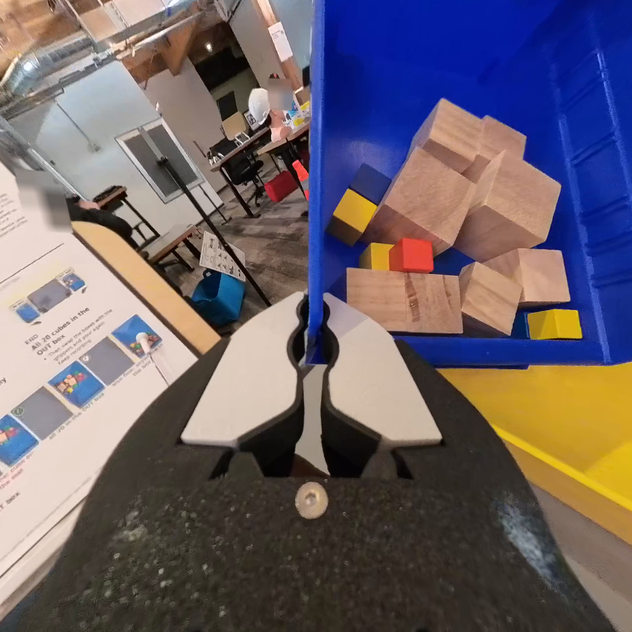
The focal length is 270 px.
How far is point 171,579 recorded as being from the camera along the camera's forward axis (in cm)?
4.0

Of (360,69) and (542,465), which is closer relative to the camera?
(542,465)

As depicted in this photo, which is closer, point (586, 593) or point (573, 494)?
point (586, 593)

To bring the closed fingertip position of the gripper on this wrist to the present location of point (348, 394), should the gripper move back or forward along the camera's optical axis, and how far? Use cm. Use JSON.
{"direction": "back", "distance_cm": 6.9}

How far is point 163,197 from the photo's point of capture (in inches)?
52.07

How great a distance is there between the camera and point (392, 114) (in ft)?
0.711

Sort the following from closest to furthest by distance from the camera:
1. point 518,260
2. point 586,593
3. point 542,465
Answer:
point 586,593, point 542,465, point 518,260

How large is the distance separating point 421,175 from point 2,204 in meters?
0.371

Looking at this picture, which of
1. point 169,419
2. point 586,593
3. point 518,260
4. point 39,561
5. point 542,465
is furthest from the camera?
point 39,561

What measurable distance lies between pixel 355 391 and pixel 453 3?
0.297 m

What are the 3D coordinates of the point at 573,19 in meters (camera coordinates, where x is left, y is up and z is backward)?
(-0.185, 0.213, -0.191)

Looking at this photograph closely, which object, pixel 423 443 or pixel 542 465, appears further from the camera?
pixel 542 465

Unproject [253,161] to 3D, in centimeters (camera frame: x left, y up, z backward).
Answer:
(101.1, 252.4, -432.1)

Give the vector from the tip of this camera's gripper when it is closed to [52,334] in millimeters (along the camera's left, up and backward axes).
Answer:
(245, -27, -104)

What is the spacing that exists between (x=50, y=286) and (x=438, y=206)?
0.341m

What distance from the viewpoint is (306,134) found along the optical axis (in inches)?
85.92

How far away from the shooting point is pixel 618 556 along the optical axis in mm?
165

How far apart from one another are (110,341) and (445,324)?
0.297 metres

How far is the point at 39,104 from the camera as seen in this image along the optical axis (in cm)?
413.4

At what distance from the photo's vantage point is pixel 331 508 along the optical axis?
48mm

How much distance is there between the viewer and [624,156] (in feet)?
0.558

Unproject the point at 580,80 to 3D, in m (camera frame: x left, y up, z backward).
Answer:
(-0.189, 0.169, -0.190)

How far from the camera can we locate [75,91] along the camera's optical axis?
178.71 inches

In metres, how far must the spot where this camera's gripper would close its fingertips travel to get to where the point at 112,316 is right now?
0.233

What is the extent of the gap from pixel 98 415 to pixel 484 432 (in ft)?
1.025

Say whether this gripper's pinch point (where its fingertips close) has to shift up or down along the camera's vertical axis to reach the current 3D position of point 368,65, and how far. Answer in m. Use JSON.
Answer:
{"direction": "up", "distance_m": 0.198}

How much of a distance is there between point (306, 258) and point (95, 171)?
17.504 ft
